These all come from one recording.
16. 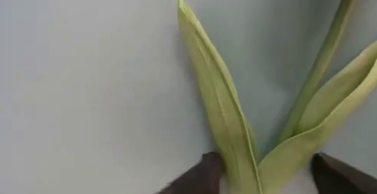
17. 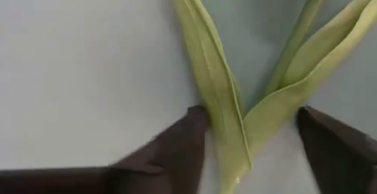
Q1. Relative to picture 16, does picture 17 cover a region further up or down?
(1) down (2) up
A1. (1) down

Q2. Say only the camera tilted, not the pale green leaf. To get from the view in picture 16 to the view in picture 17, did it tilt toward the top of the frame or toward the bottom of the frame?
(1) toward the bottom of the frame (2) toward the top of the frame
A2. (1) toward the bottom of the frame

